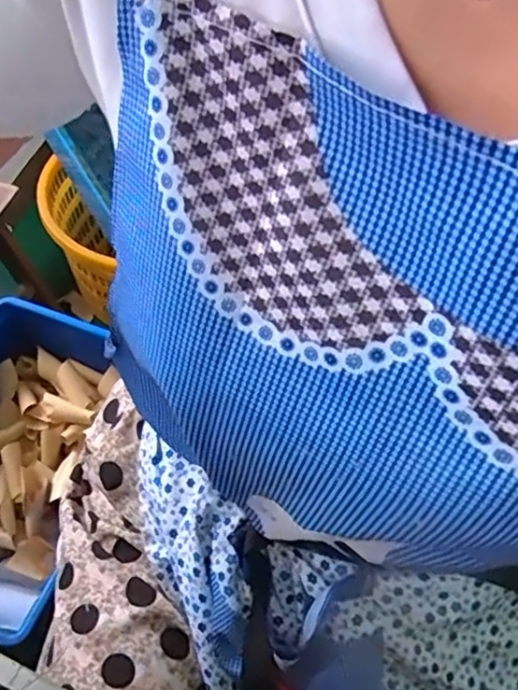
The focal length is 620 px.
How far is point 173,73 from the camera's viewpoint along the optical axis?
0.21 meters

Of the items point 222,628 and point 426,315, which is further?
point 222,628

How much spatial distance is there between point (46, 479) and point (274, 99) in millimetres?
651

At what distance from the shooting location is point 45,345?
0.85 metres

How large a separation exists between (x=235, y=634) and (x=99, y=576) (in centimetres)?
10.6

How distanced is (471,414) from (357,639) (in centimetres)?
21.7

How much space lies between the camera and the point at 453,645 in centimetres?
40.4

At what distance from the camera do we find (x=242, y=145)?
219 mm

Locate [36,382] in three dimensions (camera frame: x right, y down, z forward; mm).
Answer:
(-318, 54, 837)

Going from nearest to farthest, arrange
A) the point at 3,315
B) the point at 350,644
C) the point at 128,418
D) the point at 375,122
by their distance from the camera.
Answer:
1. the point at 375,122
2. the point at 350,644
3. the point at 128,418
4. the point at 3,315

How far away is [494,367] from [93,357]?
719 millimetres

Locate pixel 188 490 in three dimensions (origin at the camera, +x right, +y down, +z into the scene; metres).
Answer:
(-0.051, 0.099, 0.418)

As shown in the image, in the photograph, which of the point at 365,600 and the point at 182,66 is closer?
the point at 182,66

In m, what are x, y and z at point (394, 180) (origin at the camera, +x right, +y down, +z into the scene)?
(0.038, -0.050, 0.204)

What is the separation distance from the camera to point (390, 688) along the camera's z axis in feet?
1.33

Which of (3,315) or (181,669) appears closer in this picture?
(181,669)

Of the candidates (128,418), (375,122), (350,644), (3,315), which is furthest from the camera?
(3,315)

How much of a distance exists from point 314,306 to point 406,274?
33 millimetres

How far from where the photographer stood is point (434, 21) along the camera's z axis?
187 mm

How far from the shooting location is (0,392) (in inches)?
32.04

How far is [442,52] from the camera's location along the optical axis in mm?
188

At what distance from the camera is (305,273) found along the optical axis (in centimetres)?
22.3

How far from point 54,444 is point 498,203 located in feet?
2.25
